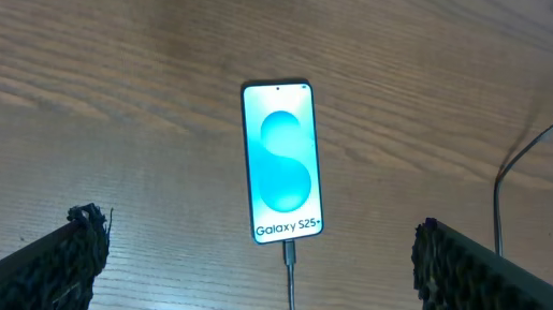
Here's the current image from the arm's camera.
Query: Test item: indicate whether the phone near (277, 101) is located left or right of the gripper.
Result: Right.
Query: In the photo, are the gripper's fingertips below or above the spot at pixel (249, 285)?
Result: Above.
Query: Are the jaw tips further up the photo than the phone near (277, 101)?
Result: No.
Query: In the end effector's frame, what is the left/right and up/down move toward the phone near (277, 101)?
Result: Right by 0.7 in; down by 2.7 in.
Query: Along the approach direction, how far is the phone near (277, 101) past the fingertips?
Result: 10.1 in.
